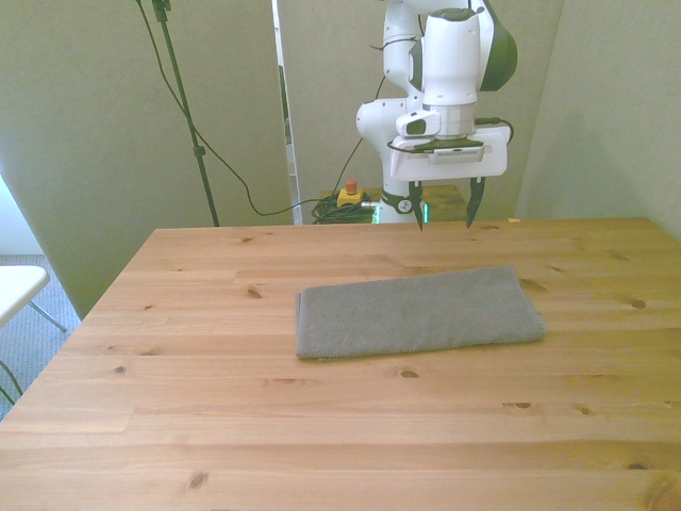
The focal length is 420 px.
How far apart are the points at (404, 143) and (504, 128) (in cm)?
16.8
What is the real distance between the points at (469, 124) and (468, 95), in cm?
4.3
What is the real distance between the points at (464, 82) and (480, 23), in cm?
8.0
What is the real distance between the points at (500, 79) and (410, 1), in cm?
25.9
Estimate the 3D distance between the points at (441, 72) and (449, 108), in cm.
5.2
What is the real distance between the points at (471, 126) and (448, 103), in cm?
5.5
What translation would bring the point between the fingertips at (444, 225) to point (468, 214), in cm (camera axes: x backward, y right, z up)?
1.9, 3.9, 1.8
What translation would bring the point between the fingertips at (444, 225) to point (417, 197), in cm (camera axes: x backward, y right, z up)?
3.6, -5.6, 4.6
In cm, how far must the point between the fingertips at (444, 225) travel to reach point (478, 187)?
9.0
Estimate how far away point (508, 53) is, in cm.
68.2
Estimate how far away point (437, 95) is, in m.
0.645
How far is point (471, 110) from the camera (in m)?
0.647
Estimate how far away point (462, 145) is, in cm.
69.1
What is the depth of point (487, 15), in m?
0.733
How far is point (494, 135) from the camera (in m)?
0.683
